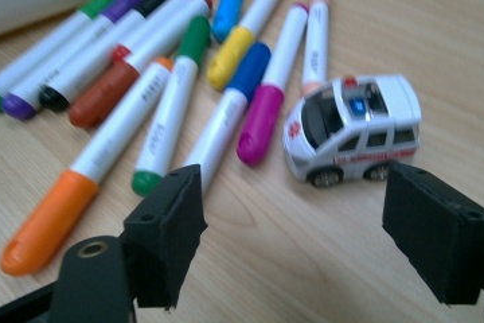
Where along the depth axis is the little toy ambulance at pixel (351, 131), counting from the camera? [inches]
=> about 4.8in
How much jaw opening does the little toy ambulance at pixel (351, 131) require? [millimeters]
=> about 61mm
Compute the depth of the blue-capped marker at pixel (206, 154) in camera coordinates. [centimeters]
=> about 14.3cm
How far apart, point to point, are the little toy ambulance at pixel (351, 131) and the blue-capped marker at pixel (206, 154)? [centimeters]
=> about 6.9cm
